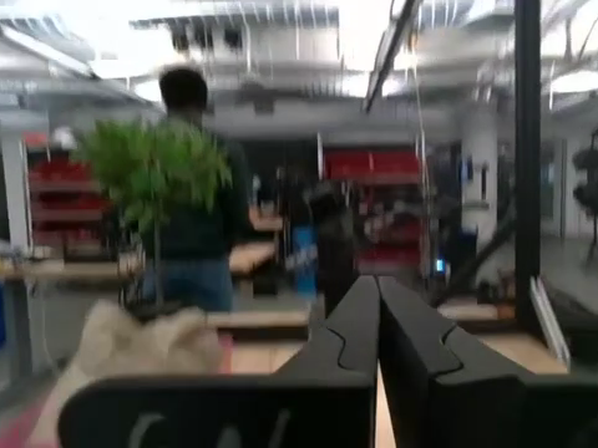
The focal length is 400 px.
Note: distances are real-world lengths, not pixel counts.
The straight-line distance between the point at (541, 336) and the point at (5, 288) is 3.05 meters.
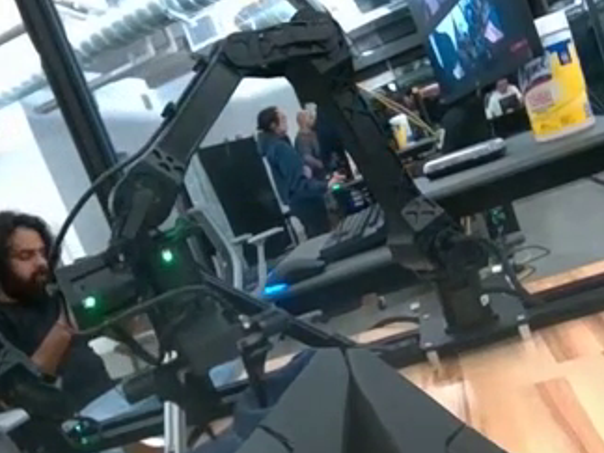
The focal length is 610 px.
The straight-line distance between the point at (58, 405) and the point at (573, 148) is 0.90 meters.
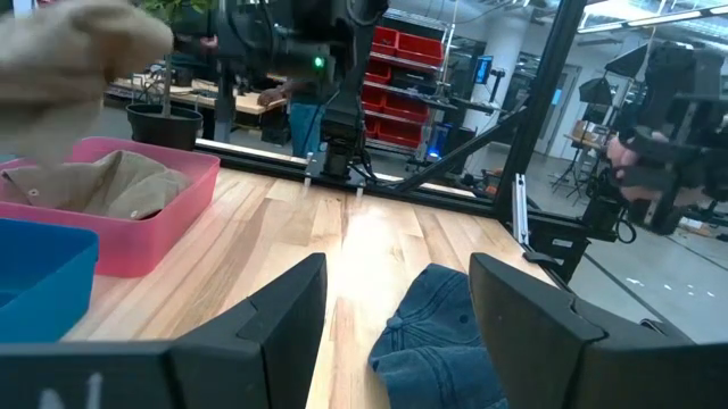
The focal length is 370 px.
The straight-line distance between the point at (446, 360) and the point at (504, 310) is 0.24 meters.
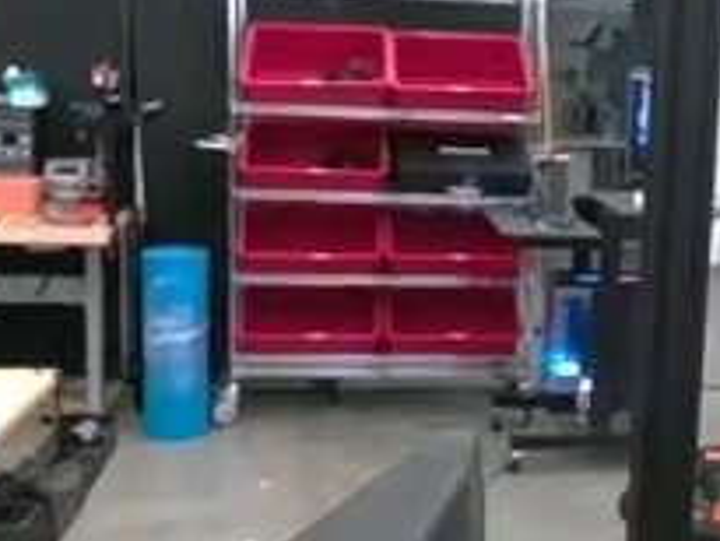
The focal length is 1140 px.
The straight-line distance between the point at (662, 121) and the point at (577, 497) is 3.95 meters.
